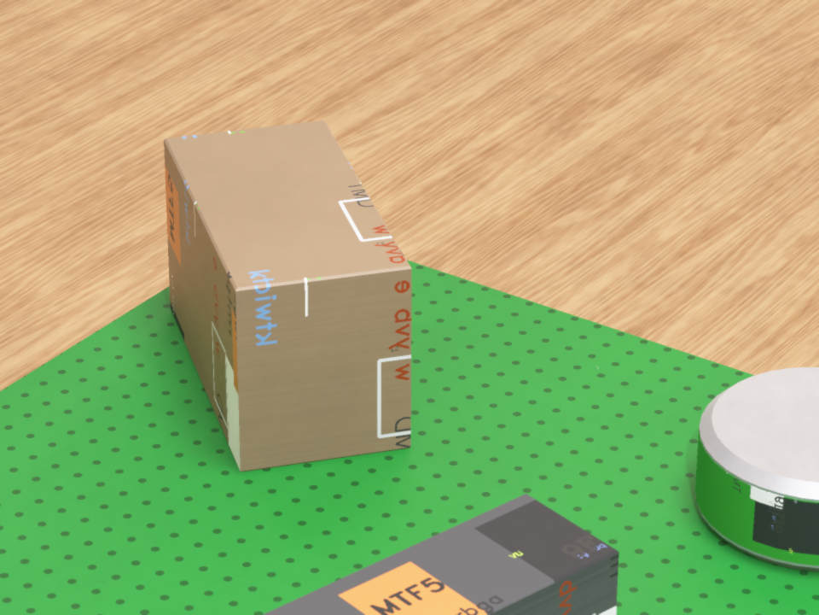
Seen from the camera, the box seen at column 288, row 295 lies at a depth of 103.3cm.
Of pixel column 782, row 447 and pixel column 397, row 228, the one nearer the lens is pixel column 782, row 447.
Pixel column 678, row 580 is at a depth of 100.5cm.
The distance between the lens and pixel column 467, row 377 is 112.2cm.
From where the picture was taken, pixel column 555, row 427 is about 109.1cm away.
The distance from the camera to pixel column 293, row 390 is 105.2cm.
